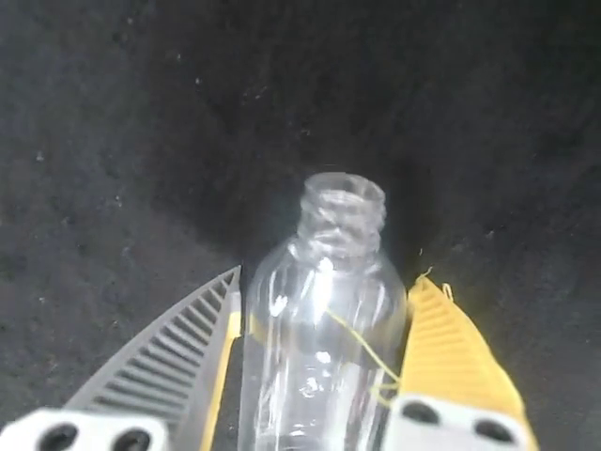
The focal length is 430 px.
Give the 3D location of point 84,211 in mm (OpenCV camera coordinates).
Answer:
(-64, -3, 133)

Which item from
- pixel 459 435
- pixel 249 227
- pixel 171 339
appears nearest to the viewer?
pixel 459 435

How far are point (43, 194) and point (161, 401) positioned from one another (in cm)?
8.3

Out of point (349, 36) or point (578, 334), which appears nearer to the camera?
point (349, 36)

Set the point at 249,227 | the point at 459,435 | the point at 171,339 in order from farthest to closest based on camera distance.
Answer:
the point at 249,227, the point at 171,339, the point at 459,435

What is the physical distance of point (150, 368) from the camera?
0.089 metres

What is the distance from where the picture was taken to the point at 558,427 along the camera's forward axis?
0.526 ft

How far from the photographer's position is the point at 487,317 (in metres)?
0.141

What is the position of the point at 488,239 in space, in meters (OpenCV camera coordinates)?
(0.060, 0.006, 0.130)

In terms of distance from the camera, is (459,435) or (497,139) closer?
(459,435)

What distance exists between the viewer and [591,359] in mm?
147

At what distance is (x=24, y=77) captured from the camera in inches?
4.65

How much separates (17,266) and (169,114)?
0.076 metres

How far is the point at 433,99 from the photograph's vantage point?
114 millimetres

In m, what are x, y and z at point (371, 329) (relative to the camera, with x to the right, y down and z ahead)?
(0.021, 0.027, 0.107)

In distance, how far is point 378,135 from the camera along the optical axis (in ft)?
0.388

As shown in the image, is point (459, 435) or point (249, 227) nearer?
point (459, 435)

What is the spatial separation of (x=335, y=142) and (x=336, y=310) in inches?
1.82

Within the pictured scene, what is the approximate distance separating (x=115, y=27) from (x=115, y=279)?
0.254ft

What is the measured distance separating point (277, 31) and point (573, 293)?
12.1 centimetres

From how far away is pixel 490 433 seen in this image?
0.240 feet

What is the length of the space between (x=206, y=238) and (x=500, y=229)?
90 mm

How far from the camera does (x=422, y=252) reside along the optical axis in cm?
13.3
